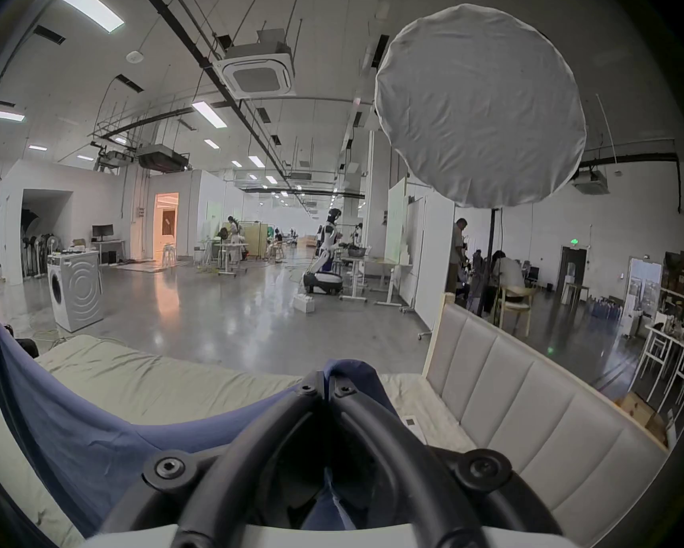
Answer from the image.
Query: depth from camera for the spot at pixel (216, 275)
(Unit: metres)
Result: By my estimate, the spot at pixel (216, 275) is 4.85 m from the camera.
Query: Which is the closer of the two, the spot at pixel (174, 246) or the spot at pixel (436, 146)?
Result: Between the spot at pixel (174, 246) and the spot at pixel (436, 146), the one more in the foreground is the spot at pixel (436, 146).
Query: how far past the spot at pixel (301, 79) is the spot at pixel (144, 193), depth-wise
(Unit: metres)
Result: The depth offset of the spot at pixel (144, 193) relative to the spot at pixel (301, 79) is 1.10 m.
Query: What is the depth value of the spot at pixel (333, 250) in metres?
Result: From the lens, the spot at pixel (333, 250) is about 4.01 m away.
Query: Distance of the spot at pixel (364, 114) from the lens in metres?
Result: The depth at the spot at pixel (364, 114) is 5.41 m.
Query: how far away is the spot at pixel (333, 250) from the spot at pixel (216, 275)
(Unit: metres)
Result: The Euclidean distance from the spot at pixel (216, 275) to the spot at pixel (333, 250) measures 2.98 m.
